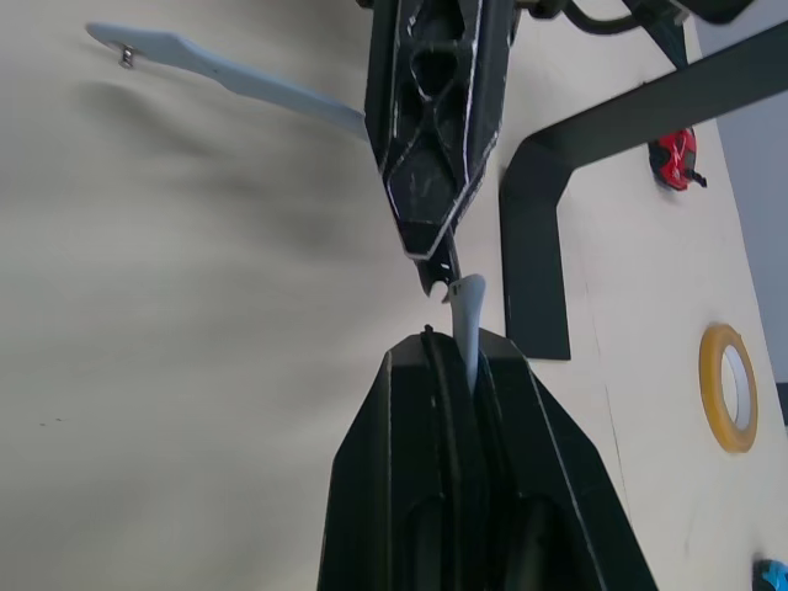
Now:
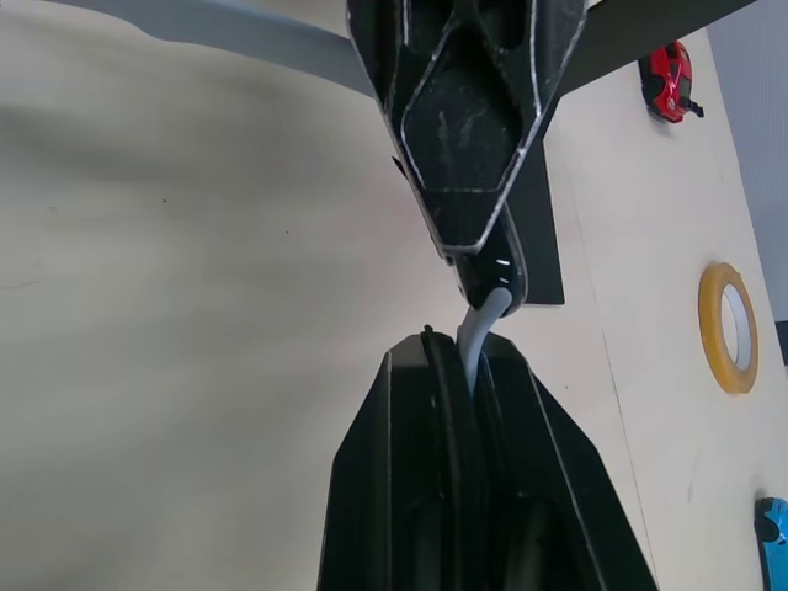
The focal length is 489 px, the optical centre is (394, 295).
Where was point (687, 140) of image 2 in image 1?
[692, 207]
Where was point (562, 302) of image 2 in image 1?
[568, 358]
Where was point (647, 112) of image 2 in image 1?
[653, 181]
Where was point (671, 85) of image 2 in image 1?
[676, 157]
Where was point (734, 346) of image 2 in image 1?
[733, 406]
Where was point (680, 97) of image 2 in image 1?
[684, 168]
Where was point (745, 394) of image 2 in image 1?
[744, 454]
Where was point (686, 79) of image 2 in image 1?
[691, 152]
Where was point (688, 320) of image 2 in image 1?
[688, 379]
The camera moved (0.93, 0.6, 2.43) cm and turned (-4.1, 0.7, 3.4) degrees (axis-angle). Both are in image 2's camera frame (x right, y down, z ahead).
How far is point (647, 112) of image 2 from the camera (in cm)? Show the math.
Same point in image 1: (653, 181)
Lens distortion: small
Corrected for the turn = (653, 181) rotated by (4.1, -0.7, -3.4) degrees = (642, 129)
Parallax in y = 129 - 112 = 17 px
Pixels from centre = 129 - 295 = -166 px
Depth = (focal length * move down - pixels from centre * move ahead) / parallax = (489 * 0.6 - (-166) * 2.43) / 17 = (293.4 - (-403.38)) / 17 = 696.78 / 17 = 41.0 cm
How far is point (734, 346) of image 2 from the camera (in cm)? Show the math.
Same point in image 1: (733, 406)
Lens distortion: small
Corrected for the turn = (733, 406) rotated by (4.1, -0.7, -3.4) degrees = (725, 349)
Parallax in x = 725 - 734 = -9 px, too small to triangulate
Depth ≈ 44.2 cm
